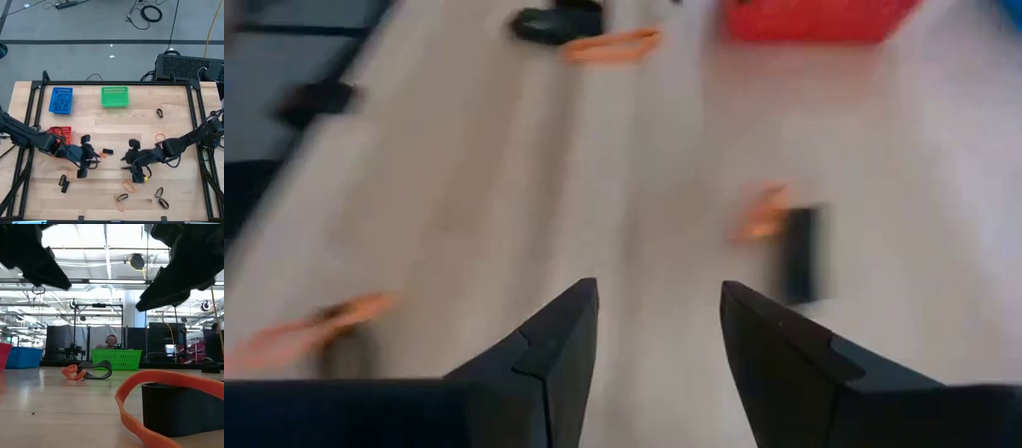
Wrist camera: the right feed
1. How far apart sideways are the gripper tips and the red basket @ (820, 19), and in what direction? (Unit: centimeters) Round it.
The off-center distance of the red basket @ (820, 19) from the gripper centerline is 14 centimeters right.
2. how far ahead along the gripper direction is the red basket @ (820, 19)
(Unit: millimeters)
Counting only the direction the gripper points, the red basket @ (820, 19) is ahead of the jaw tips by 240 millimeters.
